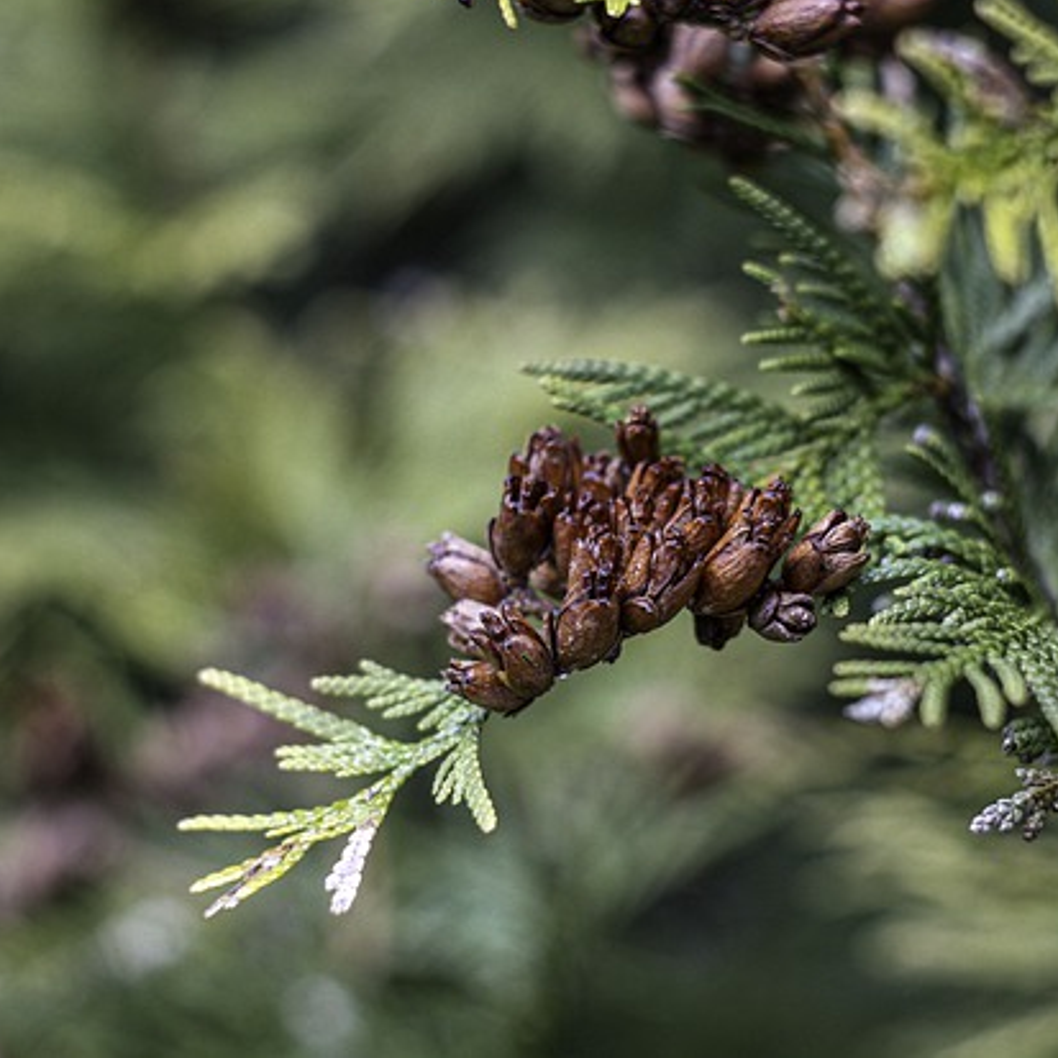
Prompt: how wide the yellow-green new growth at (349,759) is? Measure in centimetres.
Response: Something like 1.6 centimeters.

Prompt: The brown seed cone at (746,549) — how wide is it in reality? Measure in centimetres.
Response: It measures about 0.4 centimeters.

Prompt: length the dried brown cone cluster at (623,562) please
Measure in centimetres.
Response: Looks like 3.1 centimeters.

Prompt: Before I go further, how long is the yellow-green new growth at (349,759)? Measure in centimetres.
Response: 2.4 centimeters or so.

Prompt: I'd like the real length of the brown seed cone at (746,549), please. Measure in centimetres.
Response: I'd put the brown seed cone at (746,549) at 1.1 centimeters.

